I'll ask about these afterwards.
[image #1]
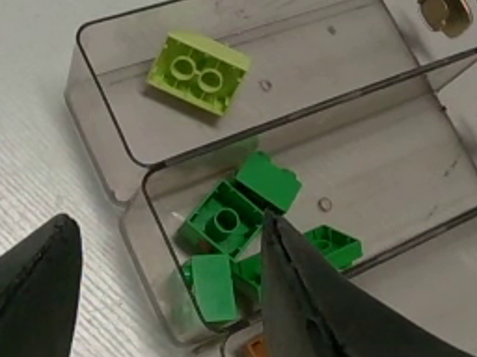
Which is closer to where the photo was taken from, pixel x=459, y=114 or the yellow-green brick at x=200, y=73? The yellow-green brick at x=200, y=73
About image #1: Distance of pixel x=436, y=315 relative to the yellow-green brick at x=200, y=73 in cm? Roughly 18.9 cm
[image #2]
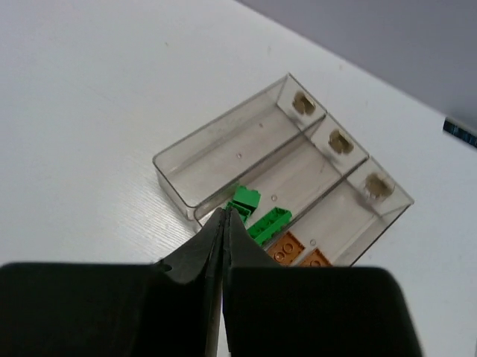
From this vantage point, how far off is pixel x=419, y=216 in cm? Roughly 43.2 cm
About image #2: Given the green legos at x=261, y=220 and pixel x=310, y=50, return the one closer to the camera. The green legos at x=261, y=220
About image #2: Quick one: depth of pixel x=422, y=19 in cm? Roughly 42.0 cm
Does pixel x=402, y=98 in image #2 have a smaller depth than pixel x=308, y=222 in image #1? No
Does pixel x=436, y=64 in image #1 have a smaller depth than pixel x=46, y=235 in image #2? No
